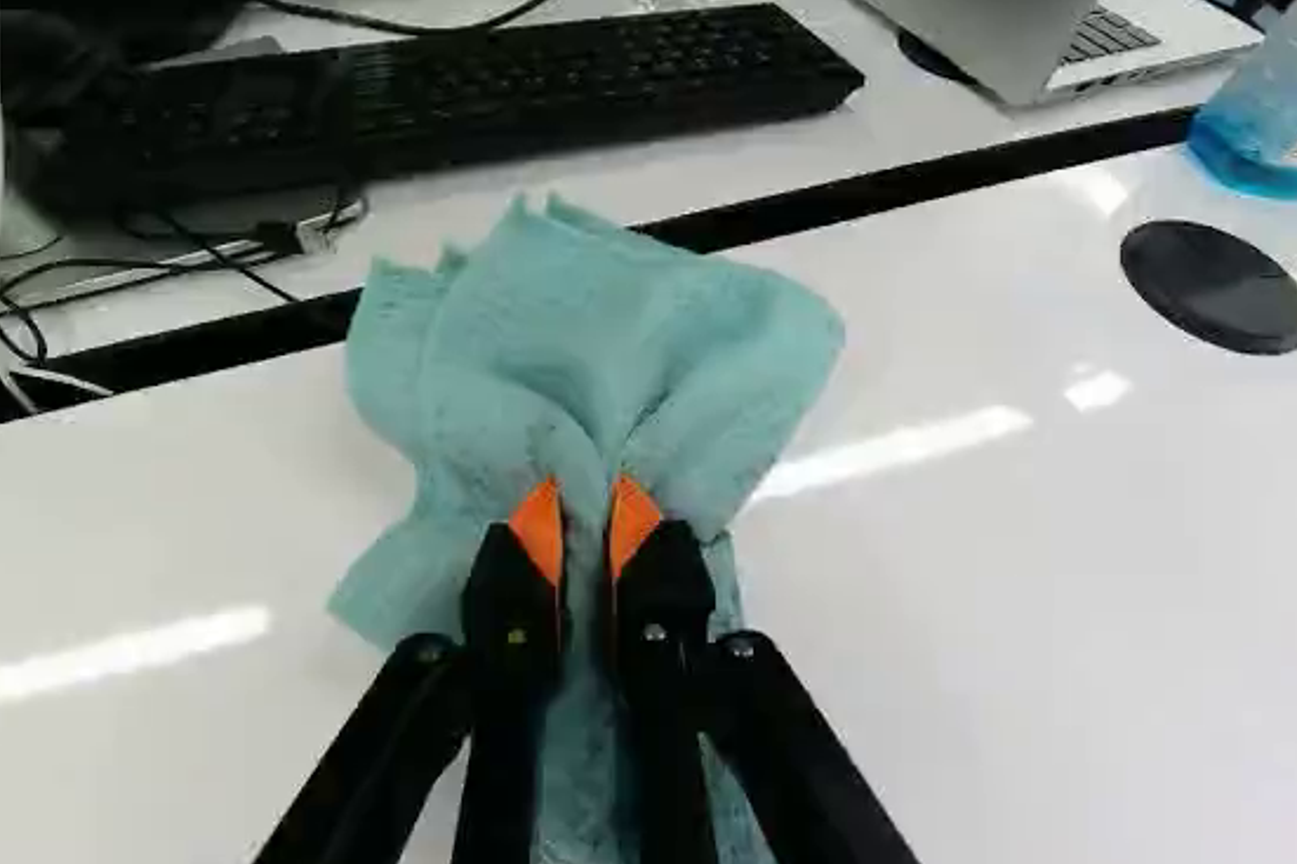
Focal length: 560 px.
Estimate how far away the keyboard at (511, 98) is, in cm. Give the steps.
Real span ≈ 43.2 cm
Edges: (57, 152), (842, 59)
Apparent span = √((842 - 57)² + (152 - 59)²) = 790 px
Depth = focal length · real span / apparent span = 560 · 43.2 / 790 = 30.6 cm
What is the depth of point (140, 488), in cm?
22.0
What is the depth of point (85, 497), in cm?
21.8
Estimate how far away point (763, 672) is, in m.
0.117
